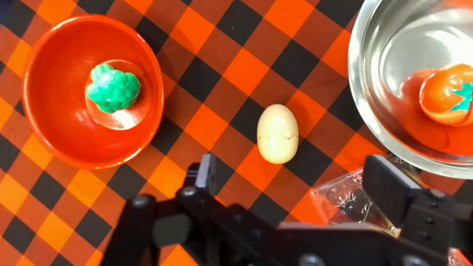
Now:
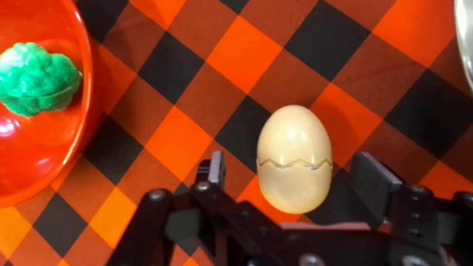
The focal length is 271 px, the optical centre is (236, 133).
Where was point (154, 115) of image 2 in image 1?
[189, 109]
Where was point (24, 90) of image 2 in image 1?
[116, 98]
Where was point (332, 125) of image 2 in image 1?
[299, 114]
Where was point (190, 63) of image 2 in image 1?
[212, 76]
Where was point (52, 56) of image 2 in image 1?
[127, 75]
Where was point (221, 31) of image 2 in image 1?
[231, 57]
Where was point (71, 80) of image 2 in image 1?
[138, 89]
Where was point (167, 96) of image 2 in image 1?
[197, 98]
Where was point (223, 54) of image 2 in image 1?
[233, 71]
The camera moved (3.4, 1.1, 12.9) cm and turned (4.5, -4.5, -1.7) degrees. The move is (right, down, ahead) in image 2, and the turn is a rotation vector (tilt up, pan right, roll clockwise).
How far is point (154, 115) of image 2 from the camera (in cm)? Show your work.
Same point in image 1: (189, 109)
Lens distortion: small
Corrected for the turn = (189, 109) rotated by (-4.5, 4.5, 1.7) degrees = (211, 129)
Parallax in x = 211 − 154 = 57 px
Pixels from centre = 211 − 236 = -25 px
Depth = (focal length × move right − pixels from centre × move ahead) / parallax = (271 × 3.4 − (-25) × 12.9) / 57 = (921.4 − (-322.5)) / 57 = 1243.9 / 57 = 21.8 cm
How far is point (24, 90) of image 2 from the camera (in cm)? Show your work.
Same point in image 1: (116, 98)
Lens distortion: small
Corrected for the turn = (116, 98) rotated by (-4.5, 4.5, 1.7) degrees = (142, 117)
Parallax in x = 142 − 24 = 118 px
Pixels from centre = 142 − 236 = -94 px
Depth = (focal length × move right − pixels from centre × move ahead) / parallax = (271 × 3.4 − (-94) × 12.9) / 118 = (921.4 − (-1212.6)) / 118 = 2134 / 118 = 18.1 cm
